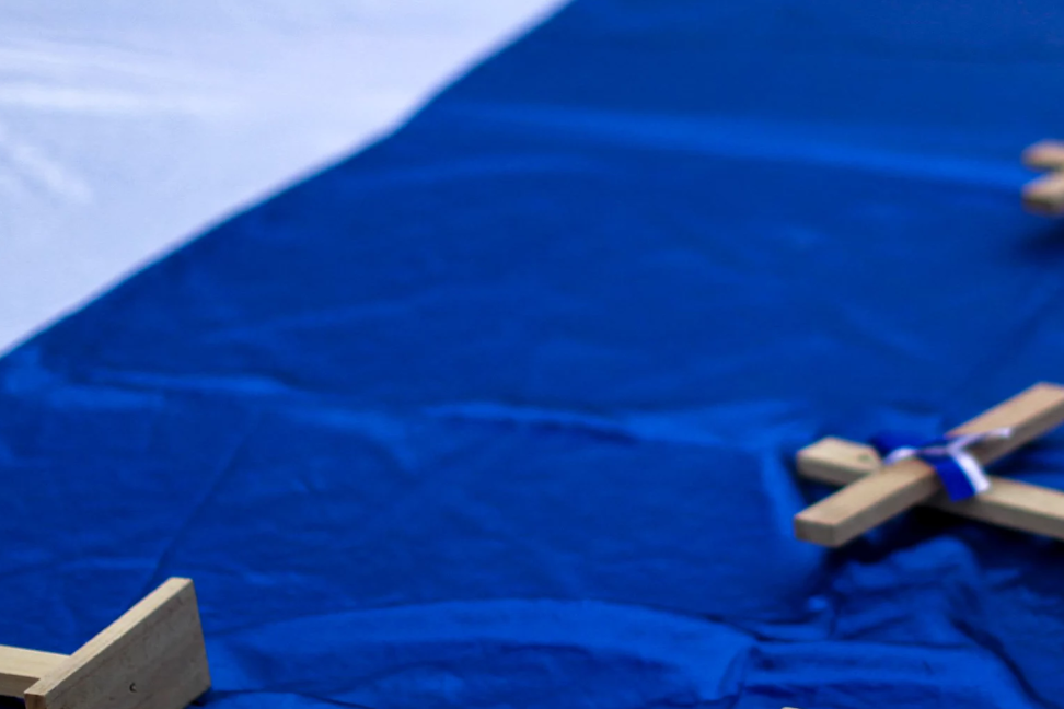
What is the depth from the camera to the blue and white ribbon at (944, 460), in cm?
245.3
